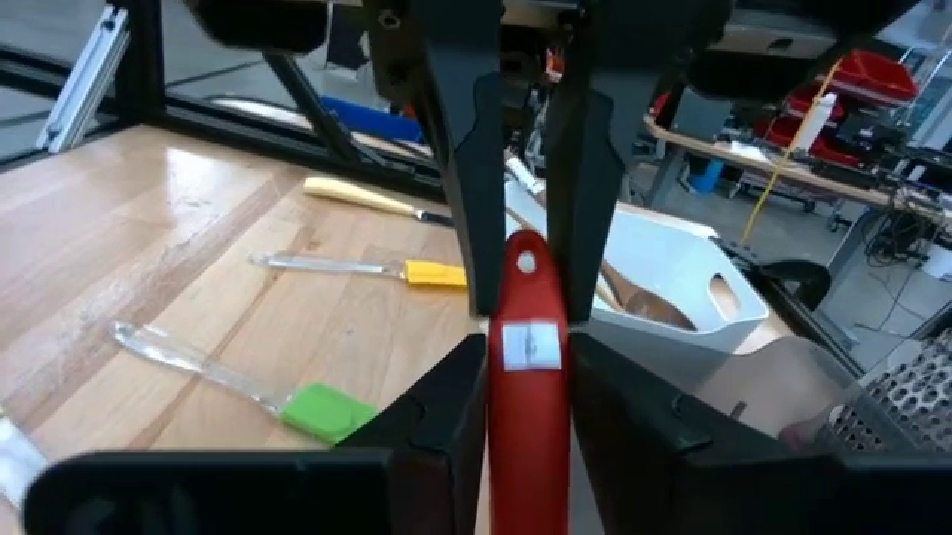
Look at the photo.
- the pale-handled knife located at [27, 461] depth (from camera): 8 inches.
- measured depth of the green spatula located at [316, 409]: 10 inches.
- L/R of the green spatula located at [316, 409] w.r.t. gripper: Left.
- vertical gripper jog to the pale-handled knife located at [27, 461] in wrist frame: 3 inches down.
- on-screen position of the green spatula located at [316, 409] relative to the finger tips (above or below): Below.
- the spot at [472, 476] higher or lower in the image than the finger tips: Lower.
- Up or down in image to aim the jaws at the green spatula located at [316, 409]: Down.
